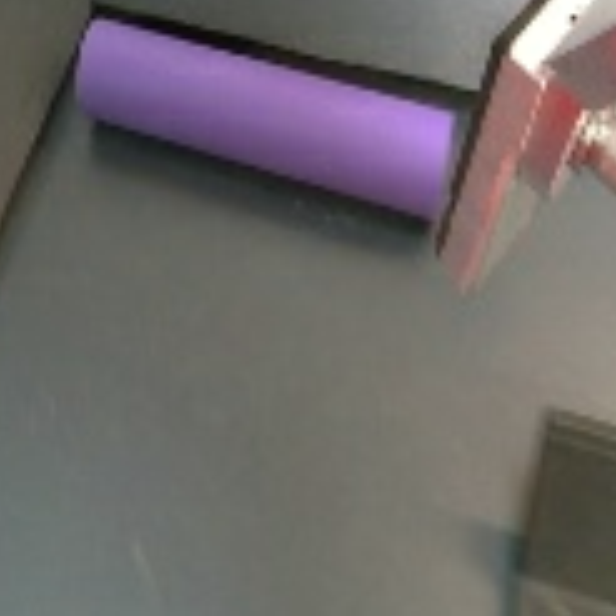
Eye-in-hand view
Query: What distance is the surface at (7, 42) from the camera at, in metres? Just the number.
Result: 0.309
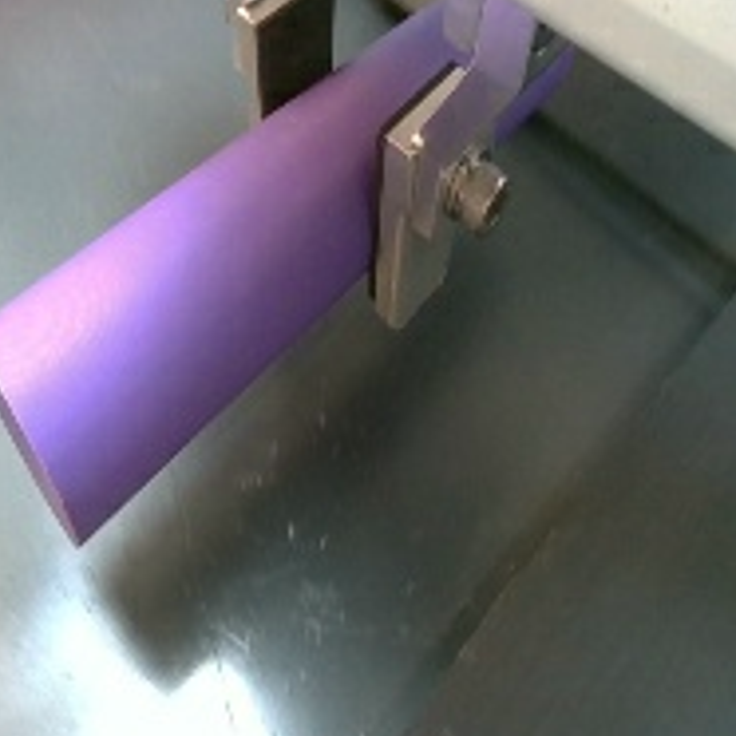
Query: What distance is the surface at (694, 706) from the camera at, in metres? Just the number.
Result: 0.096
